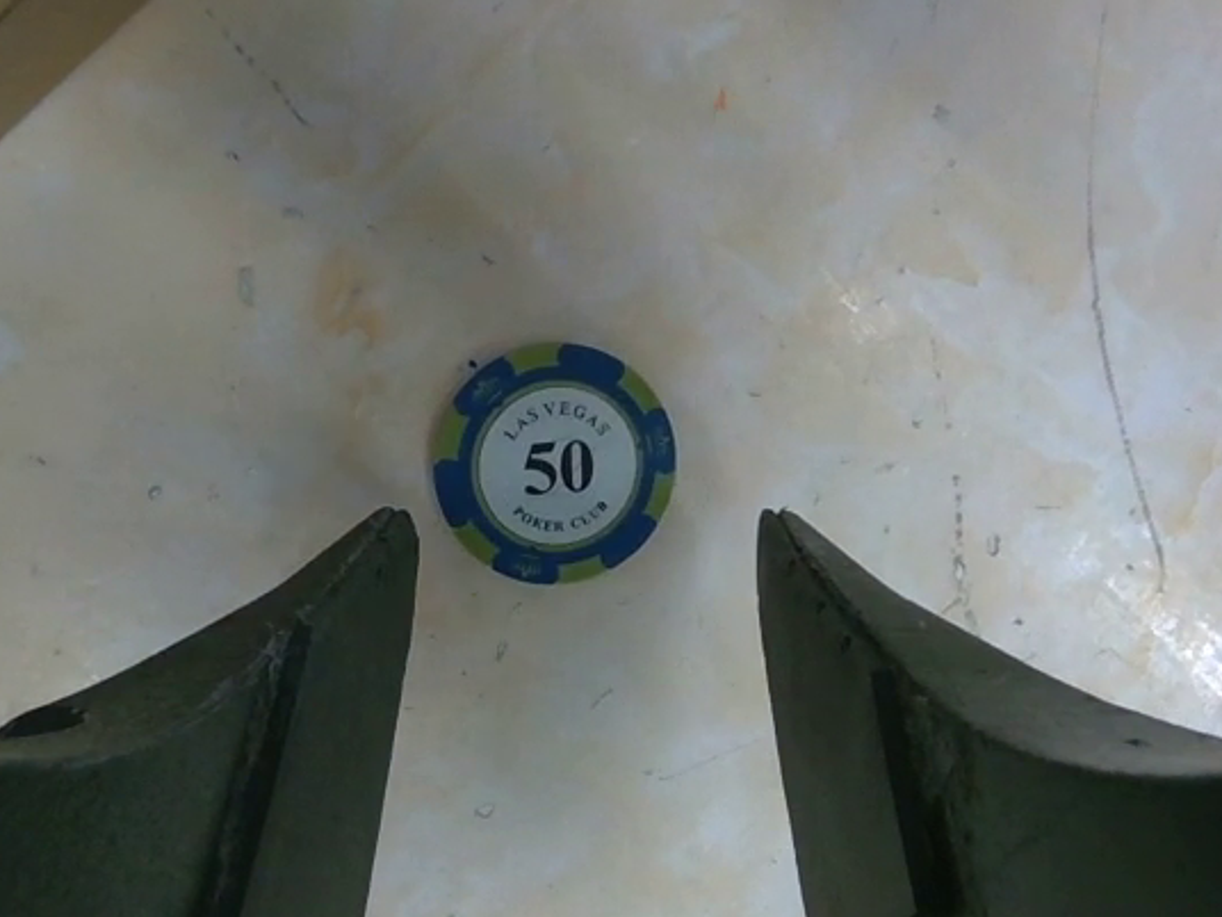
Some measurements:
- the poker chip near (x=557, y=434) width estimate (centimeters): 4.0
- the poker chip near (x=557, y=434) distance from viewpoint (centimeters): 16.1
